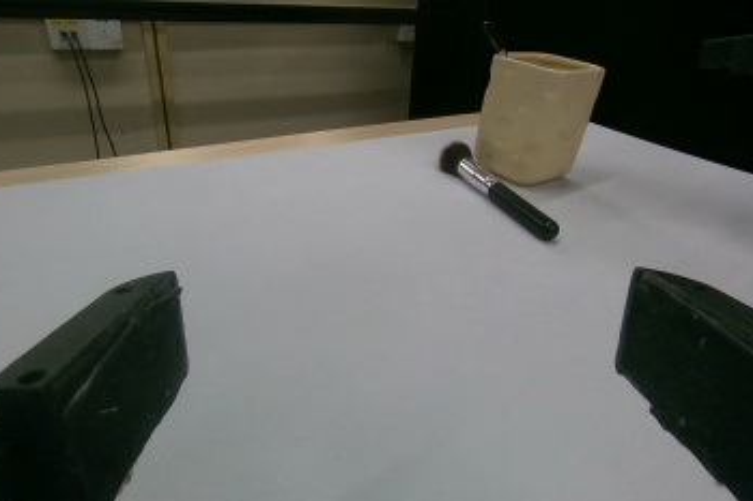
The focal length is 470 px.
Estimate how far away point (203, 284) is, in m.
0.28
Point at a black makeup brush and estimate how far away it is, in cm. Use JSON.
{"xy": [500, 192], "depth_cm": 40.5}
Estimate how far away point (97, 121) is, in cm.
133.4
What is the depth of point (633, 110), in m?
0.97
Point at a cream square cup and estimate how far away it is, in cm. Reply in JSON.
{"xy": [538, 117], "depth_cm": 41.4}
